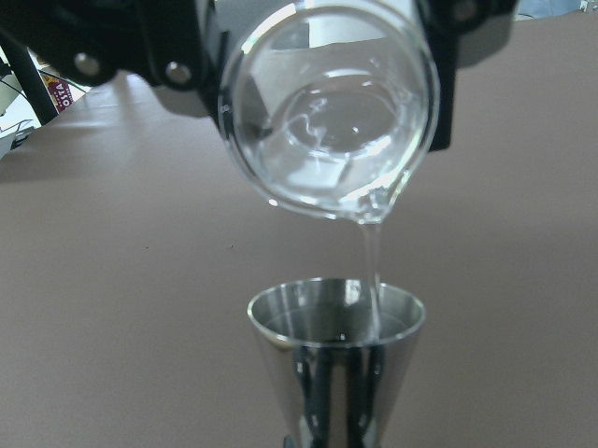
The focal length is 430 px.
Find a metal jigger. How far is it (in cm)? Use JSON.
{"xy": [336, 363], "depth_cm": 10.9}
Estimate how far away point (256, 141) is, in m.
0.122
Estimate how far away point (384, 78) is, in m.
0.116
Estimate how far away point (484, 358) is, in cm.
30.7
